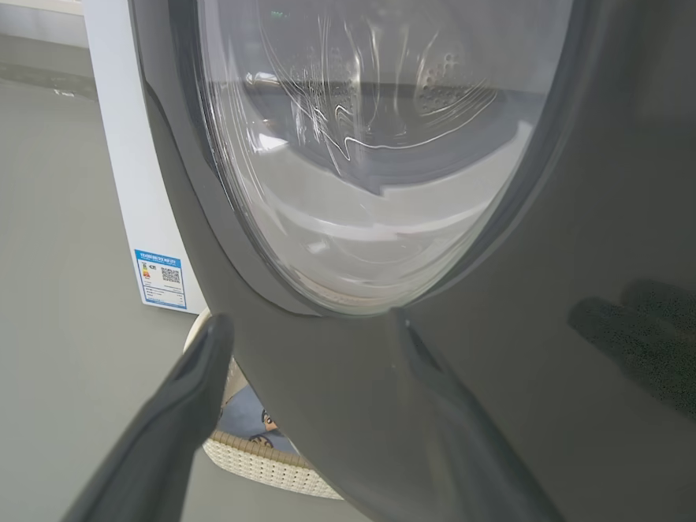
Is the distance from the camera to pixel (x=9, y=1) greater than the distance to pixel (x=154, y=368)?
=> Yes.
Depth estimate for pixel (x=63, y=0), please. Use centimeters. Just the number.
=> 87.1
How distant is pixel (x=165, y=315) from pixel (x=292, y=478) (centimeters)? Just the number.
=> 32.4
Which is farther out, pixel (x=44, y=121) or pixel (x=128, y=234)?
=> pixel (x=44, y=121)
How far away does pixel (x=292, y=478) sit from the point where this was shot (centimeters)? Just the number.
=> 38.9
